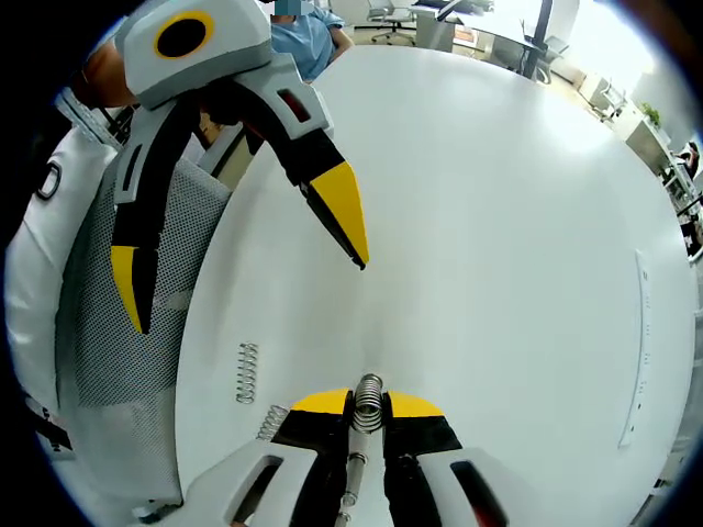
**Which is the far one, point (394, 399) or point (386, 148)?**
point (386, 148)

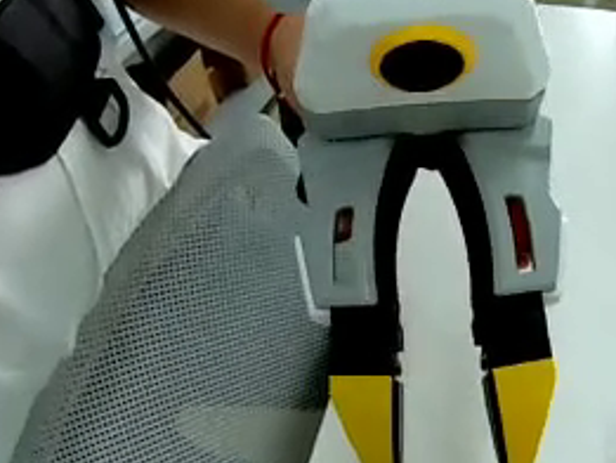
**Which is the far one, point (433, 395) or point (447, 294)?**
point (447, 294)

